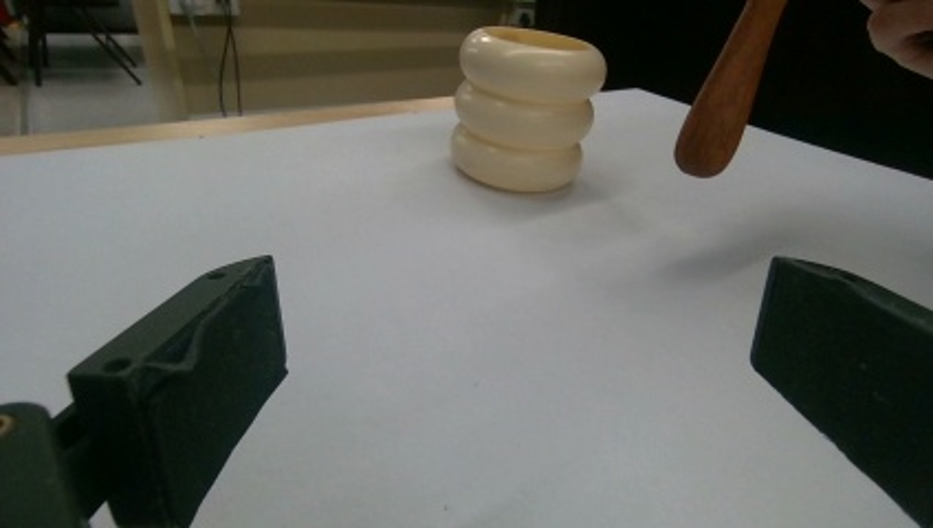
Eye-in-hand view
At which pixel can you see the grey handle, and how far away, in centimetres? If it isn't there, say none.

none

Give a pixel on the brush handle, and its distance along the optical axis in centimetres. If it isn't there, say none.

(727, 93), 24.3 cm

